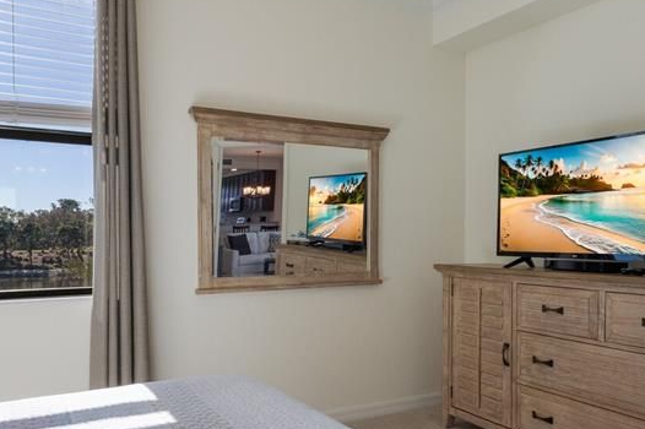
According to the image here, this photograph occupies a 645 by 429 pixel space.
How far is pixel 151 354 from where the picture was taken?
3.00 meters

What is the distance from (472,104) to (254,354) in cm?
223

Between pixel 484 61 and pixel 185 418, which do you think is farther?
pixel 484 61

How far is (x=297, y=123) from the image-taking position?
348 cm

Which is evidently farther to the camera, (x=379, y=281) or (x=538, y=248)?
(x=379, y=281)

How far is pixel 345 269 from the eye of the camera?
370 centimetres

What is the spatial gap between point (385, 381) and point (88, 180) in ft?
7.12

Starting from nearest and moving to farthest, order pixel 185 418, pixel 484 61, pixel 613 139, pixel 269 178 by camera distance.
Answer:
pixel 185 418 < pixel 613 139 < pixel 269 178 < pixel 484 61

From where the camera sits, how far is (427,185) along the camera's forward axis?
404 cm

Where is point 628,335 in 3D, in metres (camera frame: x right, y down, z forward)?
(1.29, 0.50, 2.55)

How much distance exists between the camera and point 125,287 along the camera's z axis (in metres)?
2.85

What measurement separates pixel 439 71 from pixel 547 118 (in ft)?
2.76

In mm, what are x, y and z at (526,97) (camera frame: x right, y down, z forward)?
(1277, -737, 3722)

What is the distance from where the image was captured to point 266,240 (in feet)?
11.3

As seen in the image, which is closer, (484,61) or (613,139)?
(613,139)

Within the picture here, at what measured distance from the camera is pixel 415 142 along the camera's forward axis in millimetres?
3978

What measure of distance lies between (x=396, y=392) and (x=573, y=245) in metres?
1.56

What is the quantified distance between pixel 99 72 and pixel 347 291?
189 centimetres

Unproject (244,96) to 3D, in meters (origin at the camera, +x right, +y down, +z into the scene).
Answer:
(-0.44, -0.67, 3.35)

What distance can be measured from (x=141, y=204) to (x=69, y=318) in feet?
2.08

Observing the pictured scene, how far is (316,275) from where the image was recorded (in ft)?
11.8

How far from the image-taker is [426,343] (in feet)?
13.3

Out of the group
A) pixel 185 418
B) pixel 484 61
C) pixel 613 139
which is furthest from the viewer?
pixel 484 61
